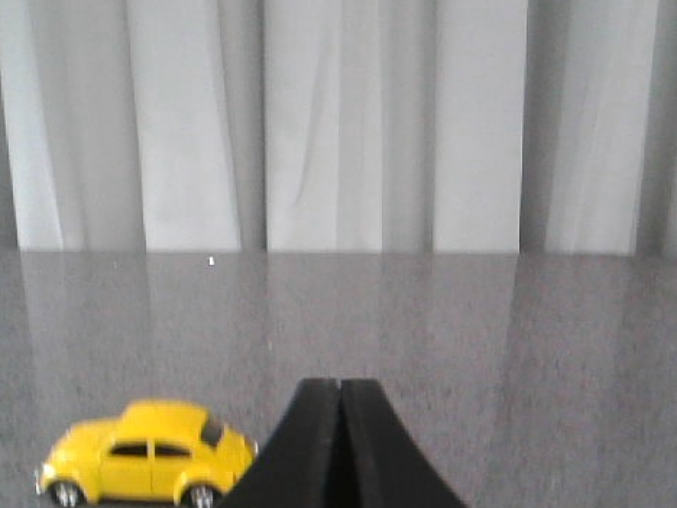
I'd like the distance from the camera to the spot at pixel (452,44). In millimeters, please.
711 mm
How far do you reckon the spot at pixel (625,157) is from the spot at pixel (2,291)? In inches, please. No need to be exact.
25 in
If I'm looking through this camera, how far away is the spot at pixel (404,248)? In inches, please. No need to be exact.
31 in
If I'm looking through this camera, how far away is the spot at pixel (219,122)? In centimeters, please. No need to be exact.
74 cm
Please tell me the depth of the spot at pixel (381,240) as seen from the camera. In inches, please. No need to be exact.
31 in
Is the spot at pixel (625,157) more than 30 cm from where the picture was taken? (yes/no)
Yes
